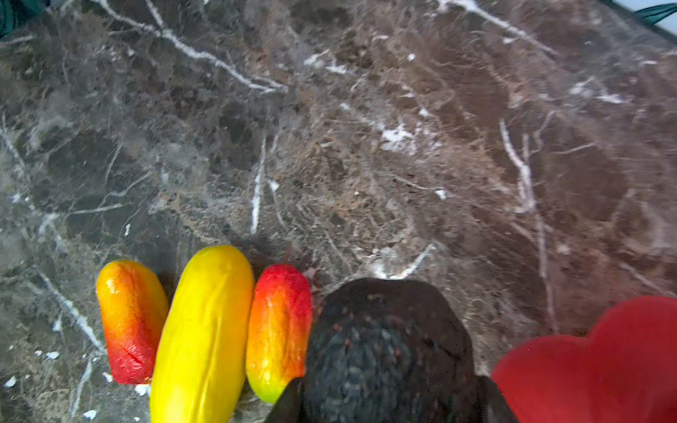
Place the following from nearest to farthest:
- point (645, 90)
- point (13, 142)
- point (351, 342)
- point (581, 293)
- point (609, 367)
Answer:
point (351, 342) < point (609, 367) < point (581, 293) < point (645, 90) < point (13, 142)

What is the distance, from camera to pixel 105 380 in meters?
0.278

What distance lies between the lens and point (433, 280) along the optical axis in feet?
0.843

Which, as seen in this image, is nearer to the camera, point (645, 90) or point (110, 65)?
point (645, 90)

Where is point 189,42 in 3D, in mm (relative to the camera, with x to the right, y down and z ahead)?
(-149, -161, 370)

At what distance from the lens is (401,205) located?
10.97 inches

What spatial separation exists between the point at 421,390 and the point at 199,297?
19.4cm

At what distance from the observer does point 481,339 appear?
0.239m

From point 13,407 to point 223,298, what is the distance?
0.580 feet

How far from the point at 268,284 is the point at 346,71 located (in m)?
0.198

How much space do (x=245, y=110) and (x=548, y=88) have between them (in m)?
0.279

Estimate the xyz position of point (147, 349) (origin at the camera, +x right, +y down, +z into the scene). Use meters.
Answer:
(-0.120, 0.083, 0.250)

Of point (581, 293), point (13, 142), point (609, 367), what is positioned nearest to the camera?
point (609, 367)

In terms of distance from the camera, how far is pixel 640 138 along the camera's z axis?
0.264 meters

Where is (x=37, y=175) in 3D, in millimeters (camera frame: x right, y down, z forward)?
(-260, -31, 345)

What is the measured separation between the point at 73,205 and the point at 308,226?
0.664 ft

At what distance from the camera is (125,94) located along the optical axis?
1.180 ft

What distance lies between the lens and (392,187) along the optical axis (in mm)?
284

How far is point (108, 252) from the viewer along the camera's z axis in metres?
0.309

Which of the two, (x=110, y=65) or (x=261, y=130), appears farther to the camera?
(x=110, y=65)

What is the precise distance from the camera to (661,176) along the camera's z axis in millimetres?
251

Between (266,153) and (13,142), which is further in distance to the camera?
(13,142)

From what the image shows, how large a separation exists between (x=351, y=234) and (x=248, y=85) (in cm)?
17.2
